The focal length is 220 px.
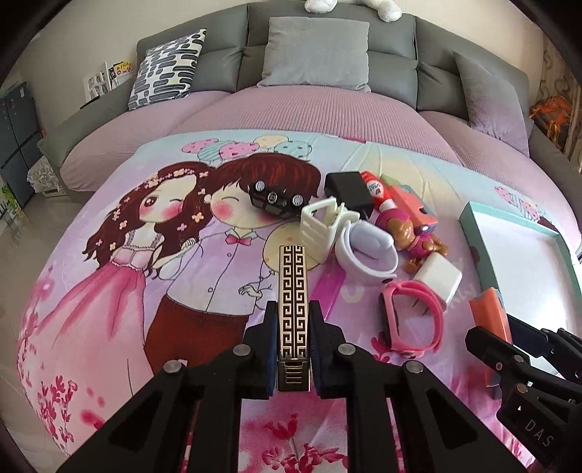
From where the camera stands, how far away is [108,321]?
0.503 ft

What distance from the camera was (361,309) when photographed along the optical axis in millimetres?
173

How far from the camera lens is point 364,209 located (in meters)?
0.22

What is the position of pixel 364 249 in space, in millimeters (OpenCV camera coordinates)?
(70, -1, 202)

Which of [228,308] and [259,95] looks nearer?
[228,308]

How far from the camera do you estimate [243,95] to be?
0.59 meters

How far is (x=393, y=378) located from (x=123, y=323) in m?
0.21

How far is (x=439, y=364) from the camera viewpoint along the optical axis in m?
0.14

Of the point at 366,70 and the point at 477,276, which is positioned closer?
the point at 477,276

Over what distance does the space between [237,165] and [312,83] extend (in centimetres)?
58.5

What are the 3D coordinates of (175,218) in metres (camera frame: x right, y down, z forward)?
(-0.132, -0.037, 0.233)

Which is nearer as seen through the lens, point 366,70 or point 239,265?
point 239,265

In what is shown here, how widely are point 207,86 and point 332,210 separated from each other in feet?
3.36

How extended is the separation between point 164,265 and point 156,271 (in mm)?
10

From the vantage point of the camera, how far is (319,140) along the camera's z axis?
34.4 centimetres

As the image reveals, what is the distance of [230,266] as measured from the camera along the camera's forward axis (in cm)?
20.1

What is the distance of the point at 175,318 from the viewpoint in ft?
0.54

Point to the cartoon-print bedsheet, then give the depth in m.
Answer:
(109, 255), 0.204 m
